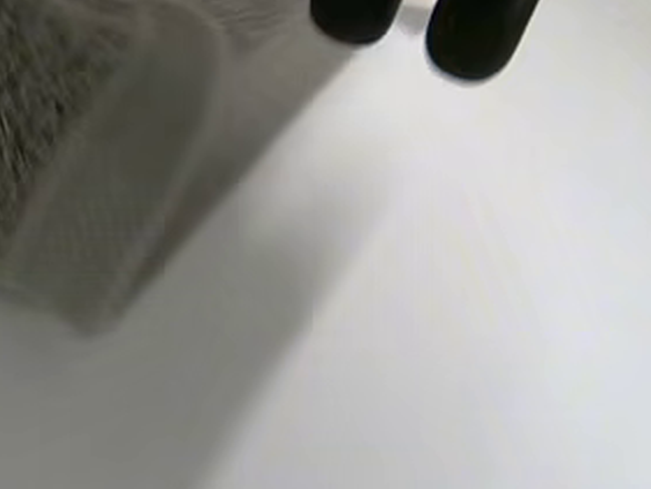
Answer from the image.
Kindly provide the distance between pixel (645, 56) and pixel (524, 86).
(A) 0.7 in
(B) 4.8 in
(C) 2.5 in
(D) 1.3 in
(B)
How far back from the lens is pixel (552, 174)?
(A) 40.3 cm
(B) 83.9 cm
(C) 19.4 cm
(A)
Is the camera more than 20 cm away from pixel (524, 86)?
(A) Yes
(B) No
(A)
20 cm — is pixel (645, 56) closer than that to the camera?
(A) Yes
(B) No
(B)
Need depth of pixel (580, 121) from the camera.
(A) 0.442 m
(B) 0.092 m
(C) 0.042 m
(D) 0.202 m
(A)
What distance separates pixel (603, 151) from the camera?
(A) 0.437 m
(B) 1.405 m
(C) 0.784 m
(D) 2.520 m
(A)
